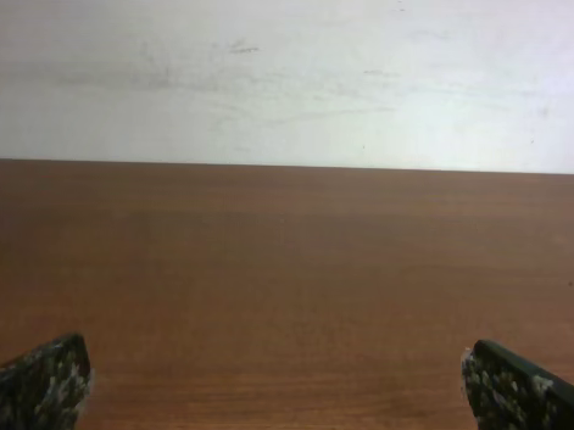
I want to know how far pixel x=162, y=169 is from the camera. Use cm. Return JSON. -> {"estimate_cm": 59.6}
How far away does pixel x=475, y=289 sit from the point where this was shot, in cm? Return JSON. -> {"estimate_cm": 38.1}
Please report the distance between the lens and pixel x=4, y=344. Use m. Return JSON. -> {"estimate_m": 0.304}
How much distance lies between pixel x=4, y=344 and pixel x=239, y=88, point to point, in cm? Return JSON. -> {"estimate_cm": 41.5}
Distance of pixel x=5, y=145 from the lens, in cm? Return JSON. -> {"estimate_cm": 60.5}
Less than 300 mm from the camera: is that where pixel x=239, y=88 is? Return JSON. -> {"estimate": false}
